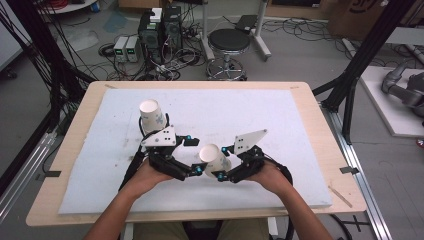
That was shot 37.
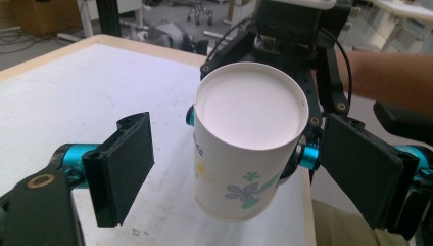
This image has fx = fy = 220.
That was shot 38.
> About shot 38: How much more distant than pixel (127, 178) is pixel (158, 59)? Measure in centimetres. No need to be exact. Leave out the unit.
45
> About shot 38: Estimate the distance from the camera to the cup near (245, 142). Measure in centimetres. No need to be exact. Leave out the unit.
9
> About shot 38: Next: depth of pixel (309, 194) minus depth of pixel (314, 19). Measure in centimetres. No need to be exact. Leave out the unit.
13
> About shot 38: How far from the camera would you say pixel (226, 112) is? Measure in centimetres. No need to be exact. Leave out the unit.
10
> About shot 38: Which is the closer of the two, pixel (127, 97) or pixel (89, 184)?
pixel (89, 184)
